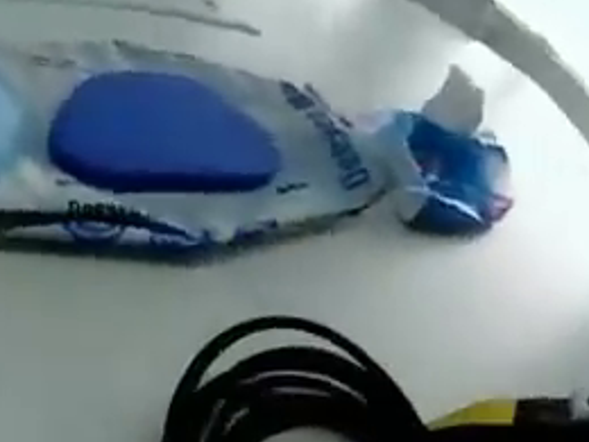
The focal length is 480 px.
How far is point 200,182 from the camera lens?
0.656ft

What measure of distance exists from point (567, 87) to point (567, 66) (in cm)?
13.3

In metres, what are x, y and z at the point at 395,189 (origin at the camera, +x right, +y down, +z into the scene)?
(0.057, -0.019, 0.269)

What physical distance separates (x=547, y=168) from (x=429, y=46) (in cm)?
23.9

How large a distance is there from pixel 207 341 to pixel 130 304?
2.9cm

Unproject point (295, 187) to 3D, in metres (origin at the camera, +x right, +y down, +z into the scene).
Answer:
(0.001, -0.016, 0.230)

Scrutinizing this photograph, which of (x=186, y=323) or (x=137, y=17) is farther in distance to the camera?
(x=137, y=17)

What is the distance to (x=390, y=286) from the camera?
230 millimetres

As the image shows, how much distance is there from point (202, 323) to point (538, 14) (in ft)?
8.70

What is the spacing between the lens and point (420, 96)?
0.46 metres

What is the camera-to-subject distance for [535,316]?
294mm

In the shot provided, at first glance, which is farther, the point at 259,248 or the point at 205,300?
the point at 259,248

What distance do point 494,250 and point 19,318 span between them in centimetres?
29.5

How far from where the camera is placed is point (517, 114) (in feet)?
2.24

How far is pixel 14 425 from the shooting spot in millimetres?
109

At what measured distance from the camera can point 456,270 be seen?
271 mm

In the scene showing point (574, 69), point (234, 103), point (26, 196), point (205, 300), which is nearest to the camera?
point (26, 196)

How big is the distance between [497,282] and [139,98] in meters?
0.24

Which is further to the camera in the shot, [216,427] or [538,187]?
[538,187]

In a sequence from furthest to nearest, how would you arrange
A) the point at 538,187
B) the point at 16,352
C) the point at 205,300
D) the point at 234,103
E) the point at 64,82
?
the point at 538,187 > the point at 234,103 > the point at 64,82 > the point at 205,300 > the point at 16,352

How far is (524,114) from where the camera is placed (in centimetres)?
71.9

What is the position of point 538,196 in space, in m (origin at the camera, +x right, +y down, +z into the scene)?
(0.256, -0.036, 0.462)

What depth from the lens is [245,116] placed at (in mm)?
243
